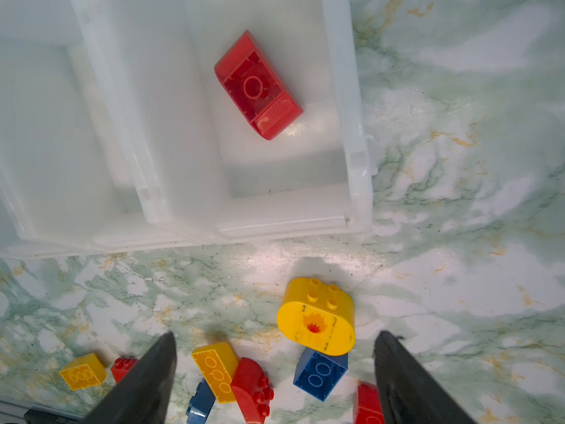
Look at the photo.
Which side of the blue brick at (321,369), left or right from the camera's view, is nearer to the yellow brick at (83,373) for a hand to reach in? left
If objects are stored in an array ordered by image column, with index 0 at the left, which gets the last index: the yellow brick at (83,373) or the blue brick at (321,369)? the blue brick
